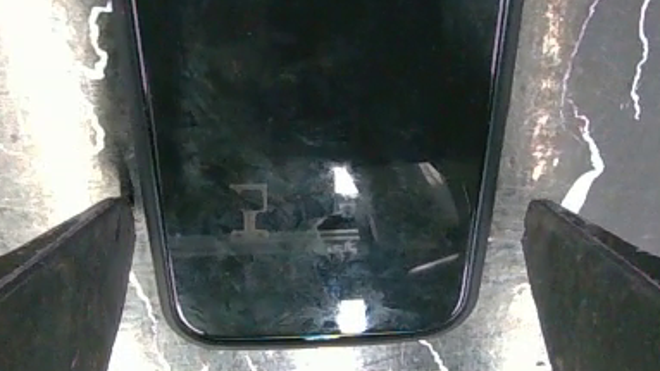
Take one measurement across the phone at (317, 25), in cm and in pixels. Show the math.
Real size ≈ 7.4 cm
Edges: (131, 25), (516, 25)
Size in the image = 516 - 131 = 385 px
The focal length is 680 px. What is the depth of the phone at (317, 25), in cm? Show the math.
Distance = focal length × real size / size in the image = 680 × 7.4 / 385 = 13.1 cm
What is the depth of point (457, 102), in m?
0.138
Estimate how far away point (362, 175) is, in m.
0.144
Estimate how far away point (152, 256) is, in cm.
15.2
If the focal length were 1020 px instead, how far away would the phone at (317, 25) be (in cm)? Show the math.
Distance = focal length × real size / size in the image = 1020 × 7.4 / 385 = 19.6 cm
